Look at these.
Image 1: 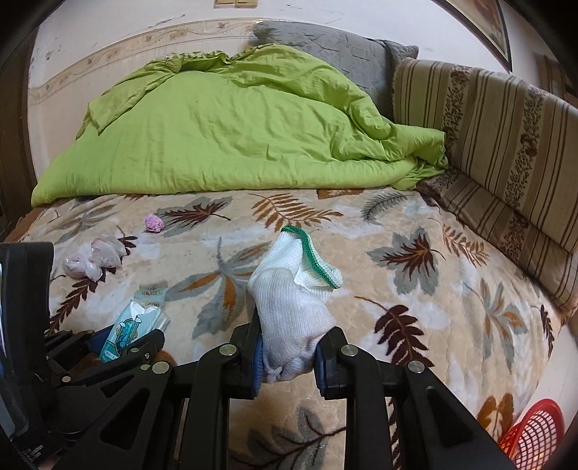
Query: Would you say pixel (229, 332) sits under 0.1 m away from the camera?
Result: no
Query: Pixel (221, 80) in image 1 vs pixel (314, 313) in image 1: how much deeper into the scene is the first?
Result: approximately 0.449 m
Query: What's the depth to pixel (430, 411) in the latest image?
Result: approximately 0.042 m
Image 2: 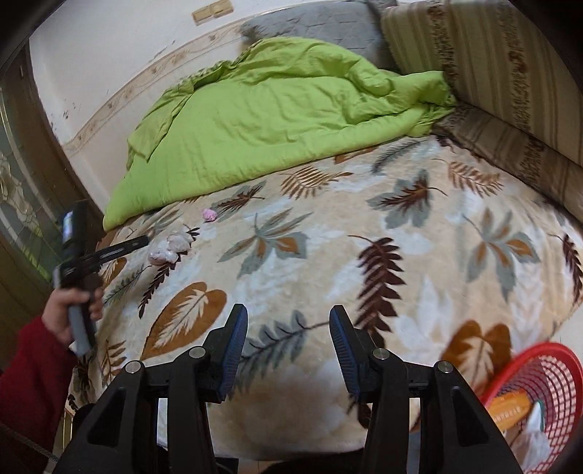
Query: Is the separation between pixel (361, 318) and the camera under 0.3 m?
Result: yes
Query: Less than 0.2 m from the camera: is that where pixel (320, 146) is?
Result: no
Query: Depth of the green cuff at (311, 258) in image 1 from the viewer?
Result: approximately 0.134 m
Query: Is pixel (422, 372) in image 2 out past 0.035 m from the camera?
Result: yes
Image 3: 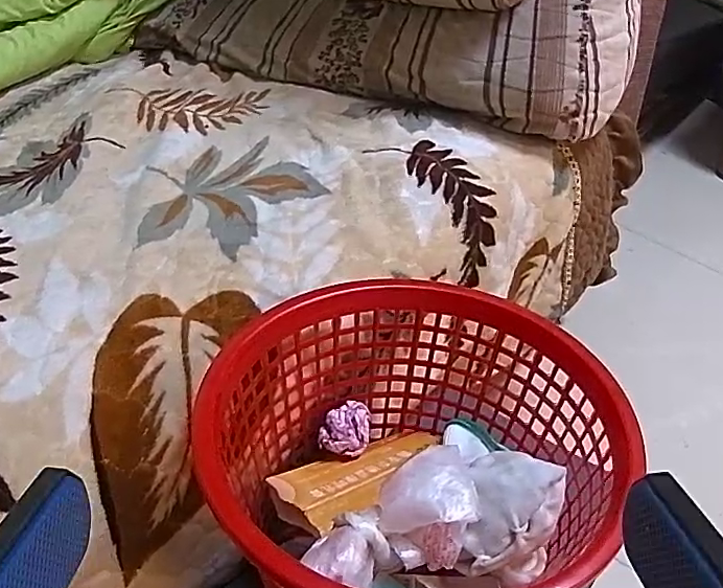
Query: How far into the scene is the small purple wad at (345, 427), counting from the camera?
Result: approximately 0.373 m
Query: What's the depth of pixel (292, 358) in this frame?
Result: approximately 0.351 m
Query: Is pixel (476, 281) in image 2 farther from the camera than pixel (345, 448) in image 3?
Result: no
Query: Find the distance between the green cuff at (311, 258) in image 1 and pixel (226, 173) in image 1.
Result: approximately 0.365 m
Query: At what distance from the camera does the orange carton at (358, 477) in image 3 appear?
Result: approximately 0.352 m
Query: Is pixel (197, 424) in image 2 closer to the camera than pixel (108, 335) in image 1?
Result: yes
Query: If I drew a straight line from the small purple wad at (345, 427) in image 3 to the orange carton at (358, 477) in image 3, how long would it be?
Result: approximately 0.033 m
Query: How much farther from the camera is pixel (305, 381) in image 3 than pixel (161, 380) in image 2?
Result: 0.303 m
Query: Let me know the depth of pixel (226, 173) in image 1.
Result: approximately 0.431 m
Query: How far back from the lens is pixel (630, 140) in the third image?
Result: approximately 0.656 m
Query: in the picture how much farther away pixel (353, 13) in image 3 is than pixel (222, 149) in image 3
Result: approximately 0.122 m
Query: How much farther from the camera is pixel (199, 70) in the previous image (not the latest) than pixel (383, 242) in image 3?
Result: 0.136 m
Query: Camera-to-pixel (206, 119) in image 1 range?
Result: approximately 0.452 m
